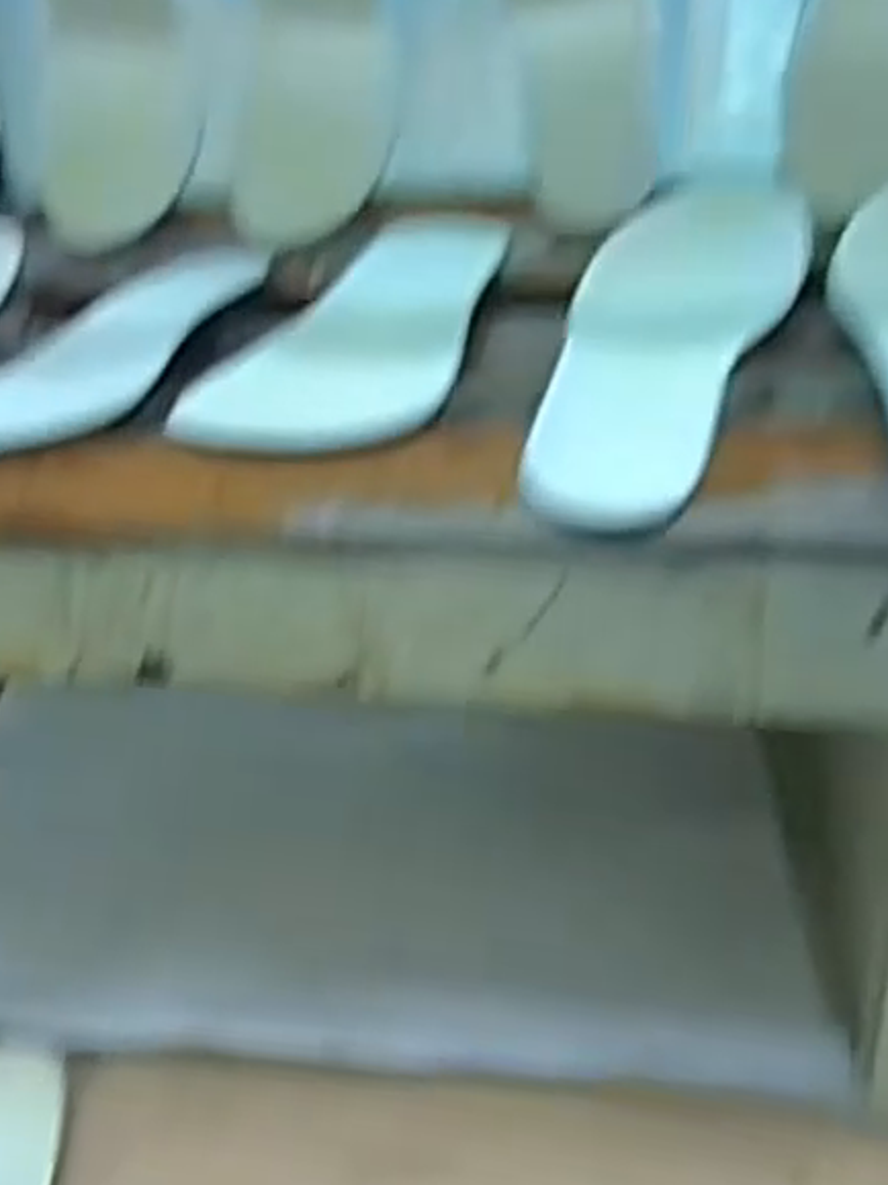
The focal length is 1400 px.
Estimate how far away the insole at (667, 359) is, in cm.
56.2
